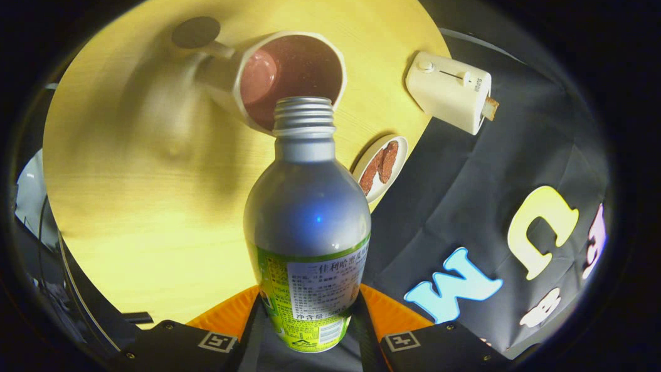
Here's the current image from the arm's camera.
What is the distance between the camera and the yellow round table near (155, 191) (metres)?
0.176 metres, roughly.
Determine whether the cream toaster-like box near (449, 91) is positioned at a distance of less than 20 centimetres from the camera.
no
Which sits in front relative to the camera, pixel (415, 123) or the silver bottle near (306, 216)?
The silver bottle near (306, 216) is closer.
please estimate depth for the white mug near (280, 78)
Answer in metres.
Approximately 0.185 metres.
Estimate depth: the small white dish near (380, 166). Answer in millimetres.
Somewhere near 483 millimetres.
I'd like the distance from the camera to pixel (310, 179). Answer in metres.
I'd say 0.081 metres.
